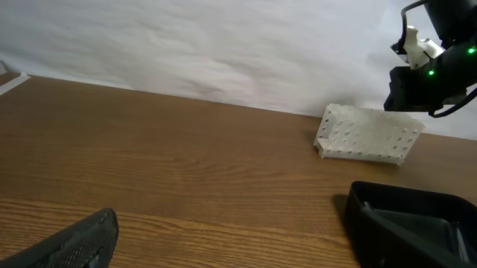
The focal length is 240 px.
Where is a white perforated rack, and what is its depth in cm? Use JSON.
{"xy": [365, 134], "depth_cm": 45.7}
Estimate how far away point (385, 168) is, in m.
0.475
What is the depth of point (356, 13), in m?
0.526
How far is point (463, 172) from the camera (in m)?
0.503
